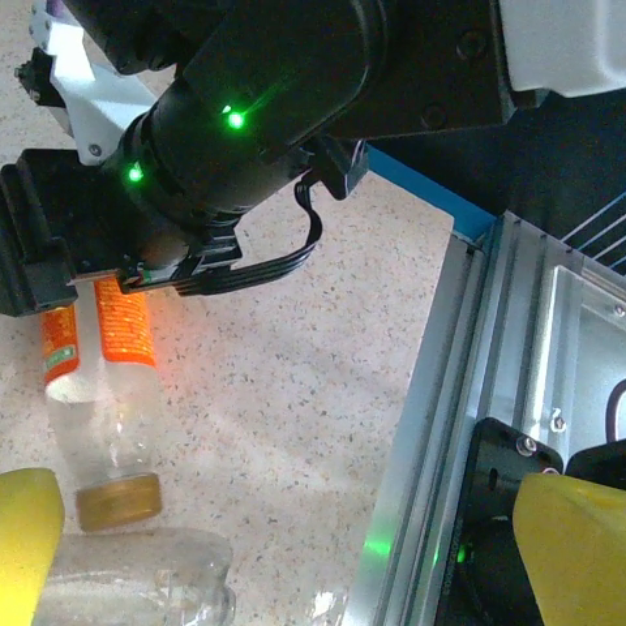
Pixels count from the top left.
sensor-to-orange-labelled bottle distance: 27 centimetres
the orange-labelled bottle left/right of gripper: Left
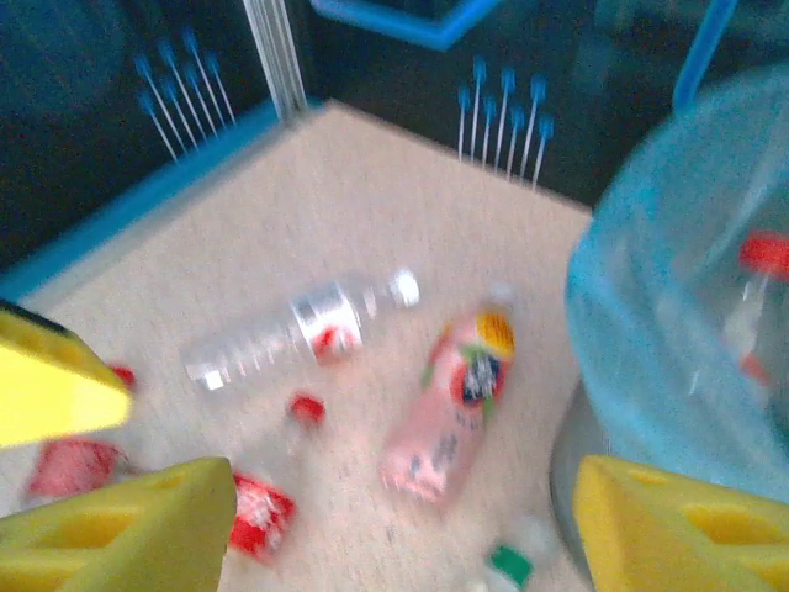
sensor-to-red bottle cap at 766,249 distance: 28 centimetres
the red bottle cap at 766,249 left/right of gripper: Right
